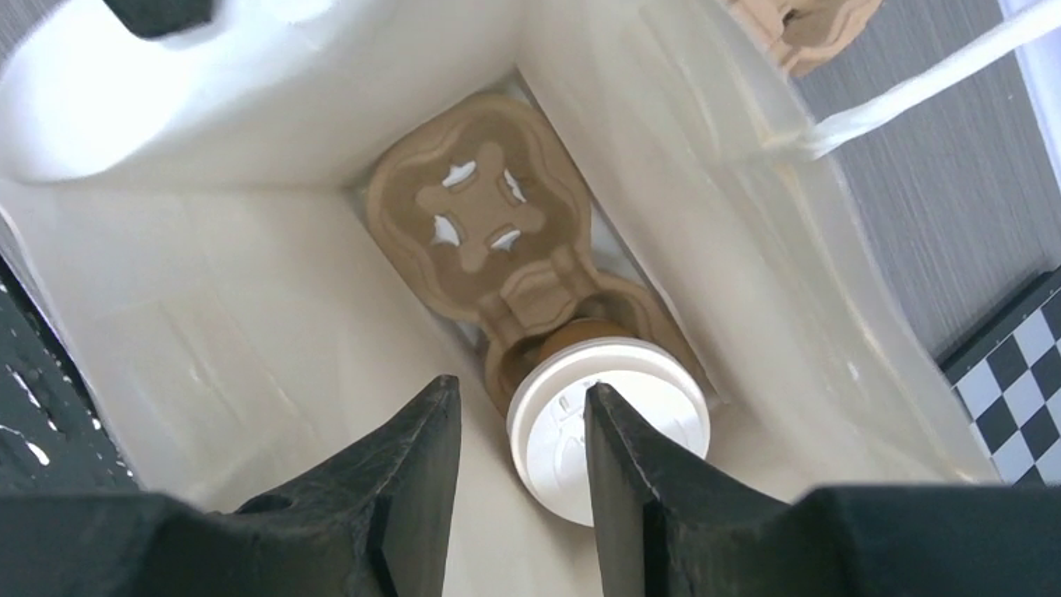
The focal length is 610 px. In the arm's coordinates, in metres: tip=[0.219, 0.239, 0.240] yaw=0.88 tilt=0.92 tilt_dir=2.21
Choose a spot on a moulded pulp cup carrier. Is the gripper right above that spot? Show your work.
Moulded pulp cup carrier: at (468, 221)
Where the gripper would land: (414, 352)
Error right in the picture: about 0.023 m
Error up in the picture: about 0.072 m
Picture right, in the arm's axes = (cos(yaw), sin(yaw)) = (cos(0.88), sin(0.88)) = (0.637, 0.771)
Picture up, in the arm's axes = (-sin(yaw), cos(yaw)) = (-0.771, 0.637)
Move = error right * picture right + error up * picture up = 0.023 * (0.637, 0.771) + 0.072 * (-0.771, 0.637) = (-0.041, 0.064) m
Goal = tip + move = (0.219, 0.239) + (-0.041, 0.064) = (0.178, 0.303) m
Length of the move = sqrt((-0.041)^2 + 0.064^2) = 0.076 m
Lined up (within 0.02 m)? 0.076 >= 0.02, so no
